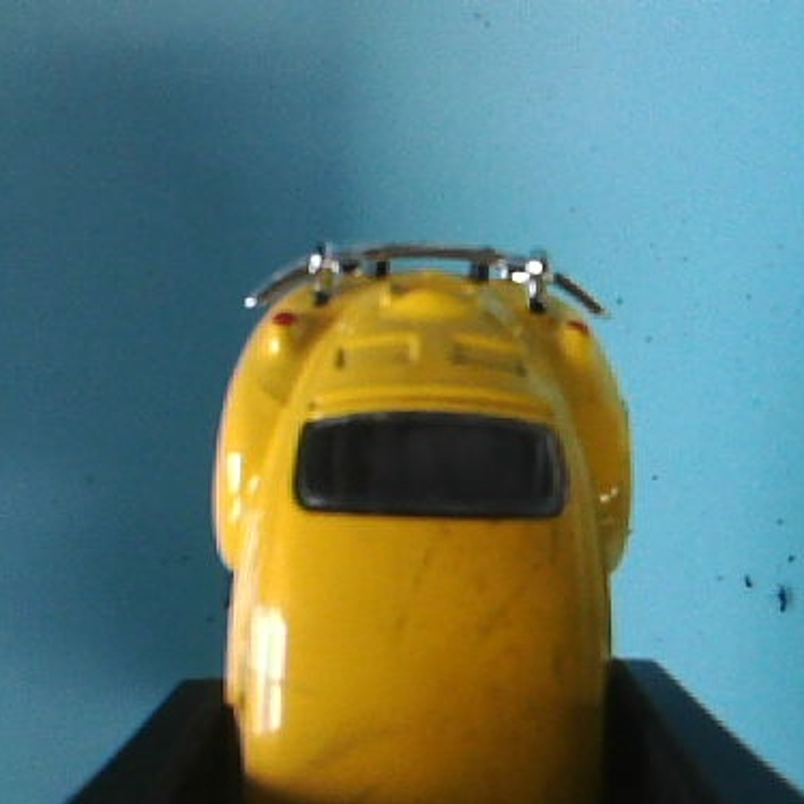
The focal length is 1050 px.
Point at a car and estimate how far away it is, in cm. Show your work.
Location: (423, 477)
Edge pixels: (228, 635), (610, 640)
Size in pixels = sqrt((610 - 228)^2 + (640 - 635)^2) = 382 px
Real size: about 3.9 cm
Distance from the camera = focal length * real size / size in pixels = 1050 * 3.9 / 382 = 10.7 cm
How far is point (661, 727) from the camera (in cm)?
10.0
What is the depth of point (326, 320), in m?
0.117
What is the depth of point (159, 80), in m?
0.211
